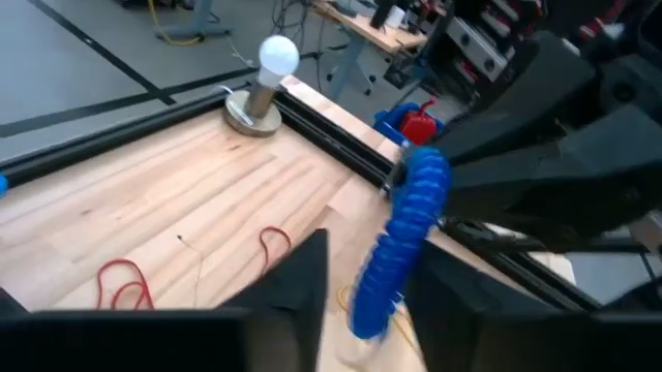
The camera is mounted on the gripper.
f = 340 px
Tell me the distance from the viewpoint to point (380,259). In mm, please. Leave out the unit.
89

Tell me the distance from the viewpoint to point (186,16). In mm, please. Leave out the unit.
2649

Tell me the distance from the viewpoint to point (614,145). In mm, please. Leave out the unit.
105

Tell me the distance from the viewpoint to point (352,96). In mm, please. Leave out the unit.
2726

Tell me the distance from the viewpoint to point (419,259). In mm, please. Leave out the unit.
86

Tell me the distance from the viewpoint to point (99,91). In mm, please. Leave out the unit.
1718

